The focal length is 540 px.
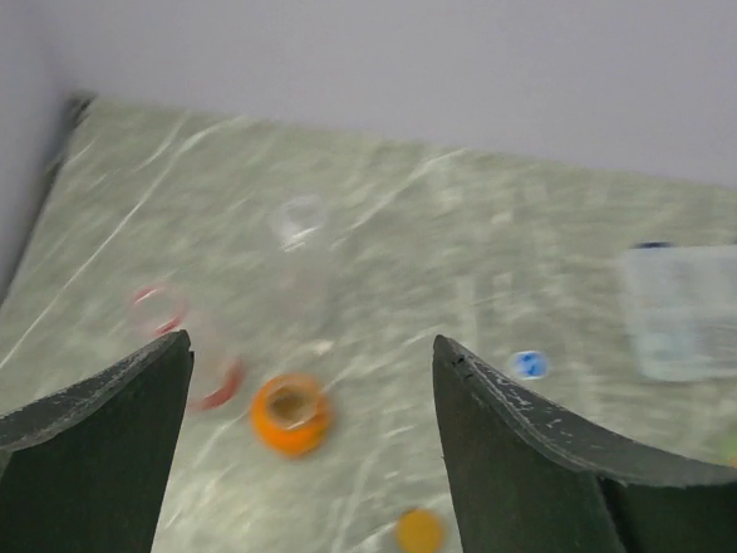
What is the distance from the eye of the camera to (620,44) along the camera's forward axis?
0.523 meters

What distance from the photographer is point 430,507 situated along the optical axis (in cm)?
49.0

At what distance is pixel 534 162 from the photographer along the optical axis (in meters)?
0.667

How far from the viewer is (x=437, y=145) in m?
0.664

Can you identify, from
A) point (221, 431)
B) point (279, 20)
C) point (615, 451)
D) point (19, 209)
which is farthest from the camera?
point (19, 209)

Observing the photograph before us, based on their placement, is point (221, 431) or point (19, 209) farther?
point (19, 209)

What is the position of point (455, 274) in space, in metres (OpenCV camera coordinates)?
(0.092, -0.002, 0.593)

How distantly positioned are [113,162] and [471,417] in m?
0.614

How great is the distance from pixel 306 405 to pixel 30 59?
19.12 inches

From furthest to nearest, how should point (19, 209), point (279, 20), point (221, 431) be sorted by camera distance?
point (19, 209) → point (279, 20) → point (221, 431)

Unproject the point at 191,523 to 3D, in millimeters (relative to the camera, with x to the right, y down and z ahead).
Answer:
(-155, 217, 462)

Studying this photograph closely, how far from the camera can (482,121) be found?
2.057 feet

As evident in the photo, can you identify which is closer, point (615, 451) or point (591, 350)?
point (615, 451)

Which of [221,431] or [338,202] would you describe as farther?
[338,202]

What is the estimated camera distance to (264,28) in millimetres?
544

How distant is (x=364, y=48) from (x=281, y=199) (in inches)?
7.18

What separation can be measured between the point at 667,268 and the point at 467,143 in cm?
25.6

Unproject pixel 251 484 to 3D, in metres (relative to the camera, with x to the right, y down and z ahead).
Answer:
(-0.106, 0.188, 0.481)

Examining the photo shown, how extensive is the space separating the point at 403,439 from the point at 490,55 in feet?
1.260

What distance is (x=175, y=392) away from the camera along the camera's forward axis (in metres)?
0.129

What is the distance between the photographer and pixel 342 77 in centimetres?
59.0

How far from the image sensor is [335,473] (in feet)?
1.619

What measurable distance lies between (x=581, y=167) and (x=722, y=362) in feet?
0.859
